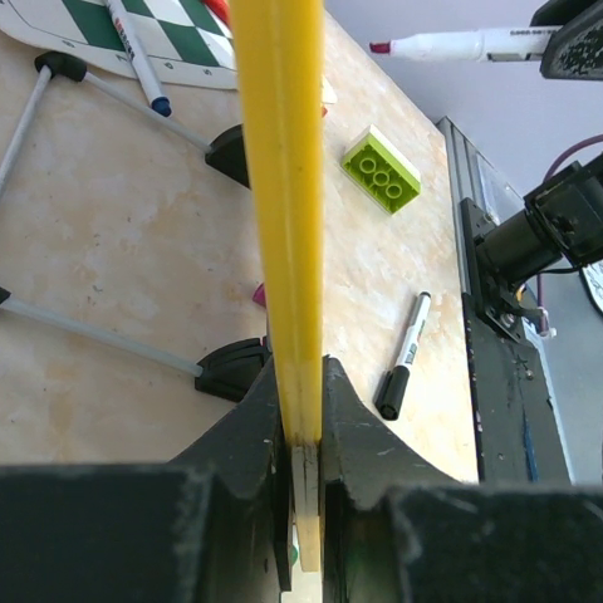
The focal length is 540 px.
* **the lime-green studded brick @ (378, 166) overall length:** 0.070 m
* **the lime-green studded brick @ (378, 166) grip opening:** 0.042 m
* **camera depth of the lime-green studded brick @ (378, 166):** 0.462 m
* **the white marker @ (508, 43) depth from viewpoint:** 0.174 m
